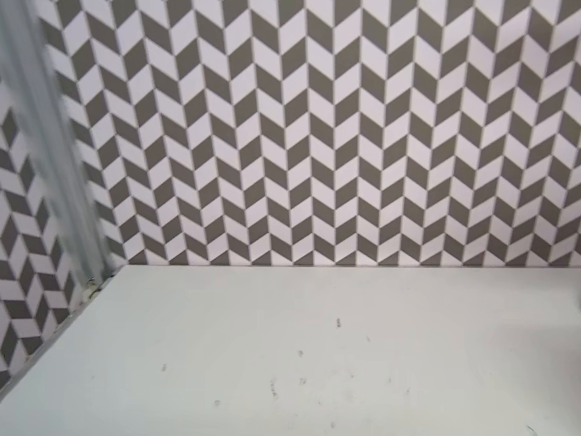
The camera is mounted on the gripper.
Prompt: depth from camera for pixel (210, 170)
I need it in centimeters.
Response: About 47.0 cm.

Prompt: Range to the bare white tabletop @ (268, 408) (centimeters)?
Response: The camera is 28.9 cm from the bare white tabletop @ (268, 408).

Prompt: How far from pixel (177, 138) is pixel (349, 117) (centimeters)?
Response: 18.0 cm or so.

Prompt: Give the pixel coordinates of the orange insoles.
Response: I can't find the orange insoles in this picture.

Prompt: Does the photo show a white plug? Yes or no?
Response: no

